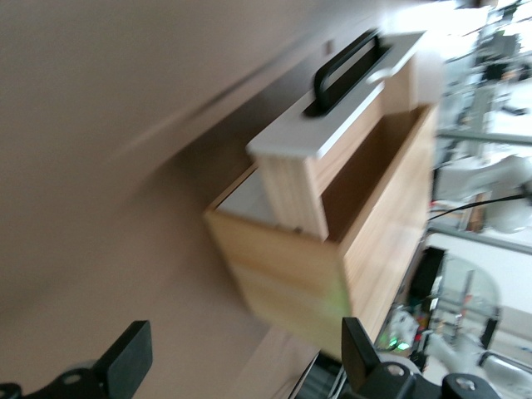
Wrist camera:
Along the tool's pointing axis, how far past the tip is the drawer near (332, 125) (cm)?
14.4 centimeters

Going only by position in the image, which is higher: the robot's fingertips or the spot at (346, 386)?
The robot's fingertips

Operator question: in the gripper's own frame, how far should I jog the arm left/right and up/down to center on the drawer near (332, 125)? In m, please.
Right by 0.069 meters, then up by 0.122 meters

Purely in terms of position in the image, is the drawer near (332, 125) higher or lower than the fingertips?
Higher

